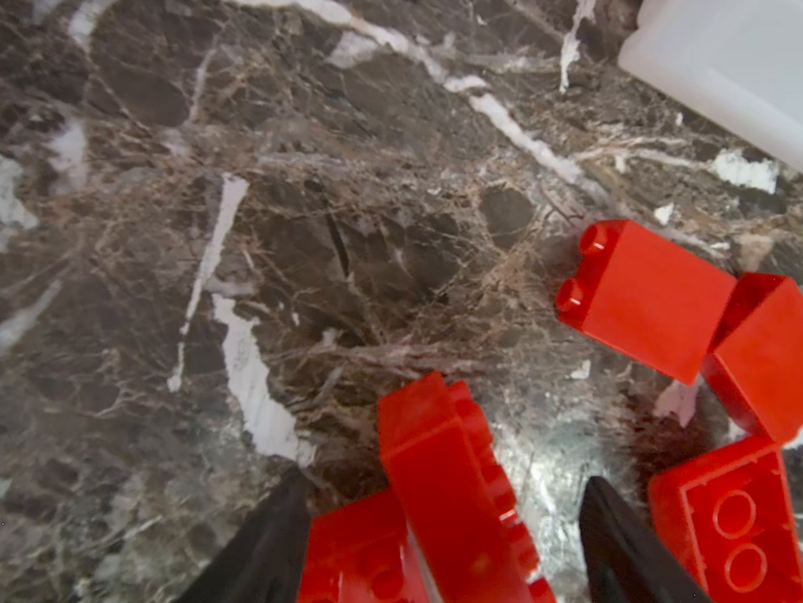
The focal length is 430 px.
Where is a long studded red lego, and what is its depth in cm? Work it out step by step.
Location: (450, 483)
Opposite edges: (415, 534), (514, 495)
Span in the image = √((514 − 415)² + (534 − 495)²) = 106 px
True span ≈ 2.5 cm
Depth = focal length × true span ÷ span in the image = 430 × 2.5 ÷ 106 = 10.1 cm
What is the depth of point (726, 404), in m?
0.14
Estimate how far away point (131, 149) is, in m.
0.11
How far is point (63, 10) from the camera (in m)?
0.10
